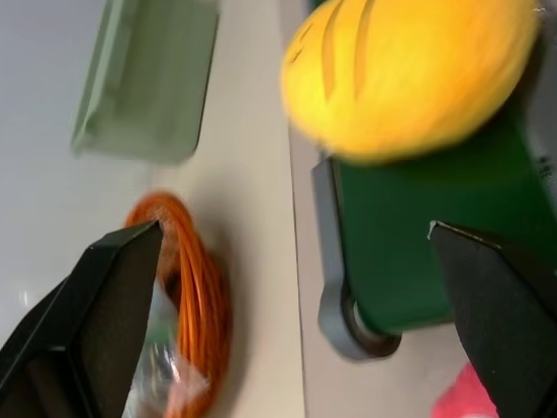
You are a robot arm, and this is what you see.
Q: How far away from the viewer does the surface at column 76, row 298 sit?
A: Approximately 6.3 centimeters.
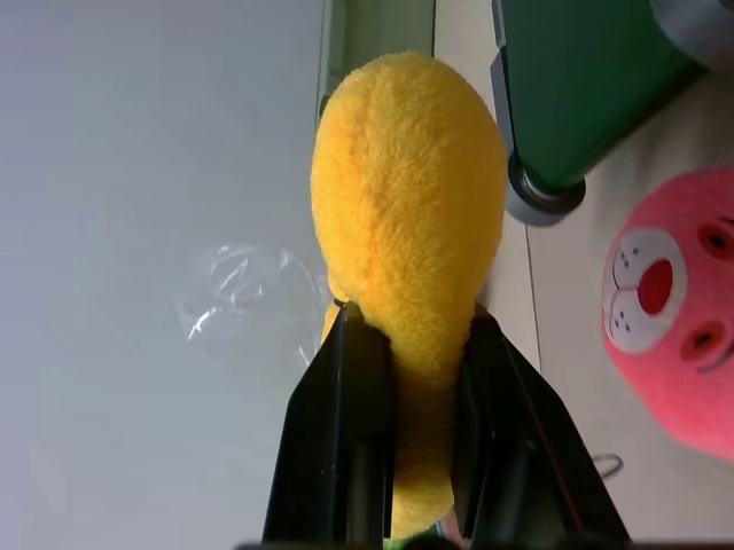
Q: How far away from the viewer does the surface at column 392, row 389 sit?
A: Approximately 7.0 centimeters.
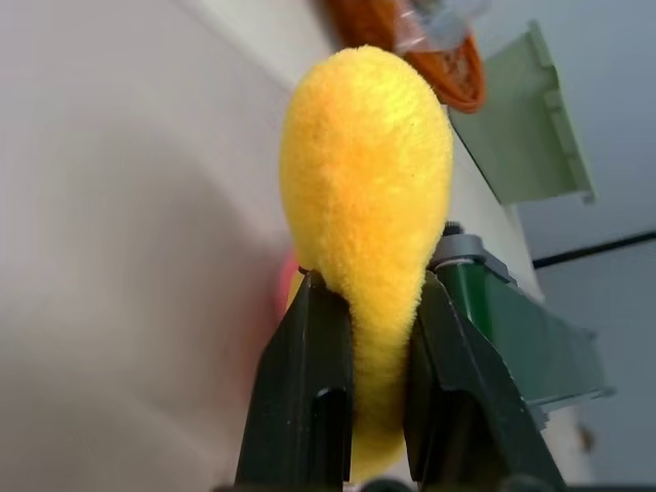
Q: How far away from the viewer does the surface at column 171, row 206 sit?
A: Approximately 15.9 centimeters.
